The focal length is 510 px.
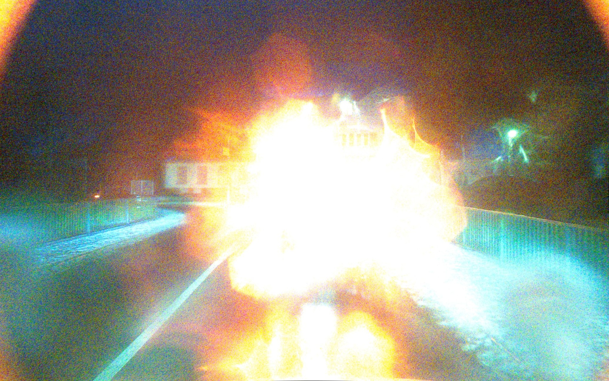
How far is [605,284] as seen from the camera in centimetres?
597

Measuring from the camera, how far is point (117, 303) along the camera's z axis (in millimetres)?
6757

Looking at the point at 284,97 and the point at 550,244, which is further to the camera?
the point at 284,97

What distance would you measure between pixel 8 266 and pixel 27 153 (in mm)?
14776

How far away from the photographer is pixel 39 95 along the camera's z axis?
987 inches

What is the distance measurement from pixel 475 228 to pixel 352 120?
4302 centimetres

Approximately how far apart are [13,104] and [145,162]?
142ft

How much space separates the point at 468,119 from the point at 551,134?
7.73m

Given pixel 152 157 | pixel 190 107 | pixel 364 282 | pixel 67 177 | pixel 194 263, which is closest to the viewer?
pixel 364 282

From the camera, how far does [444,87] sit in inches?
639

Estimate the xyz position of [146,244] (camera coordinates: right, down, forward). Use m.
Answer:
(-4.39, 1.47, 13.79)

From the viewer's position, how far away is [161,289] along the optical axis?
7.55 metres

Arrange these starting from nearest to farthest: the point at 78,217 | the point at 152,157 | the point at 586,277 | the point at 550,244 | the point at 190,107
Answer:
the point at 586,277 < the point at 550,244 < the point at 78,217 < the point at 152,157 < the point at 190,107

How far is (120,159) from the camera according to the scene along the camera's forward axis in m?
67.5

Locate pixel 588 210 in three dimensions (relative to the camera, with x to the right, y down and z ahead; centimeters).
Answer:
(771, 60, 1416)

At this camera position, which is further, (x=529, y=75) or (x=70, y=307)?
(x=529, y=75)

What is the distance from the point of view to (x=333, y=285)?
7904mm

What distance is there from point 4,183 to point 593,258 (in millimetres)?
28432

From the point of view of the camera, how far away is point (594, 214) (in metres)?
14.6

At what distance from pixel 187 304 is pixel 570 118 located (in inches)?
392

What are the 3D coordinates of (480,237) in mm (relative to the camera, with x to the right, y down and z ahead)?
(3519, 975, 10525)

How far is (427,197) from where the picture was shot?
17576mm
